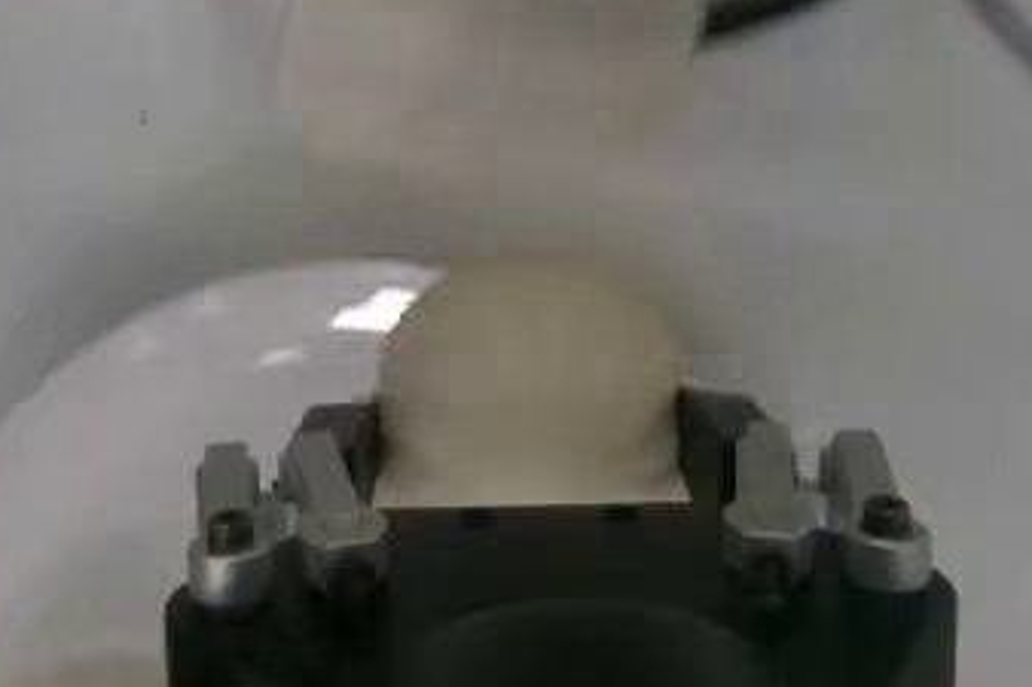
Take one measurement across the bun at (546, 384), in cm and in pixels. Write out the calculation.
Physical span ≈ 6.8 cm
Opposite edges: (380, 384), (679, 384)
Apparent span = 679 − 380 = 299 px
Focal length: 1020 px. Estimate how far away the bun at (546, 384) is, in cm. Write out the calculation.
Distance from the camera = focal length × physical span / apparent span = 1020 × 6.8 / 299 = 23.2 cm
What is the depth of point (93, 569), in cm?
36.8
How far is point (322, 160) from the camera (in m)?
0.403
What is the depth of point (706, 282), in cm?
41.2
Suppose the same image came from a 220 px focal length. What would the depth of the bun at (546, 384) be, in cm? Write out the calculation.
Distance from the camera = focal length × physical span / apparent span = 220 × 6.8 / 299 = 5.0 cm
